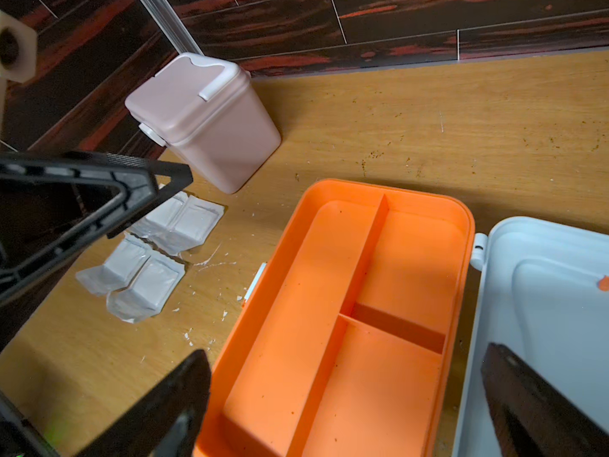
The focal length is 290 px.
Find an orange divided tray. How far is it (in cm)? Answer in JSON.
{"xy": [330, 370], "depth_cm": 20.9}
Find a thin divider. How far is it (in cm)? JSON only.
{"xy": [335, 339], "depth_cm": 21.1}
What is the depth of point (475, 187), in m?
0.377
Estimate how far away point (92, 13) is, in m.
0.595
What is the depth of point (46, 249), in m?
0.123
